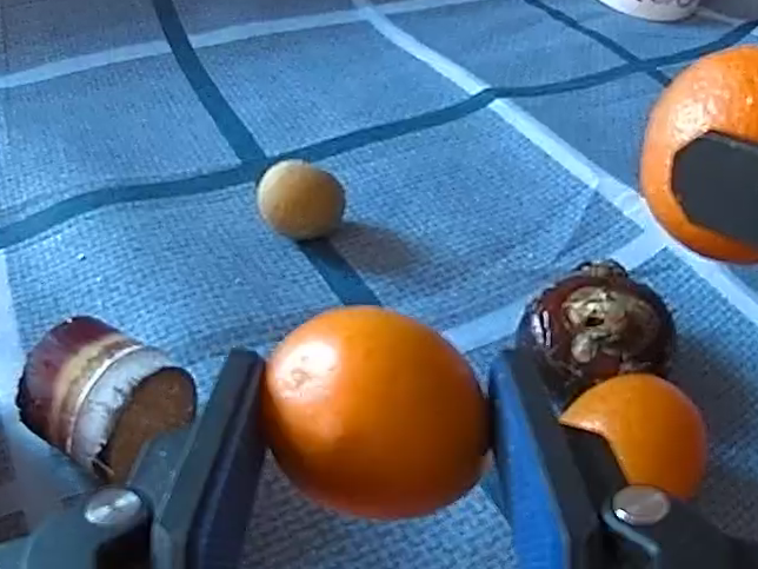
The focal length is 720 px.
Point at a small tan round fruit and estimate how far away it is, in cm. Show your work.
Pixel: (303, 203)
Opposite edges: (259, 184), (341, 219)
Size in pixels = sqrt((341 - 259)^2 + (219 - 184)^2) = 89 px
Real size ≈ 2.9 cm
Depth = focal length * real size / size in pixels = 720 * 2.9 / 89 = 23.5 cm
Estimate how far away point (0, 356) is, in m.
0.185
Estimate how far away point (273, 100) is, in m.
0.303
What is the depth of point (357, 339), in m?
0.108
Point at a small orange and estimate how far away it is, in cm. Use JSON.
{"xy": [374, 415], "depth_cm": 10.1}
